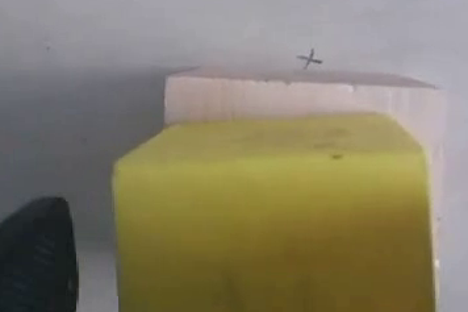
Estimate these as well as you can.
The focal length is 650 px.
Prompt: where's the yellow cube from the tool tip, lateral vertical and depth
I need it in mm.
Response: left 3 mm, down 0 mm and back 4 mm

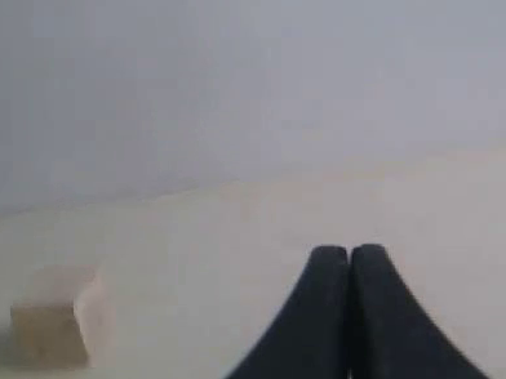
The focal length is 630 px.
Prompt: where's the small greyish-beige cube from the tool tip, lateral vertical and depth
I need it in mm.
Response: left 198 mm, down 222 mm and forward 281 mm

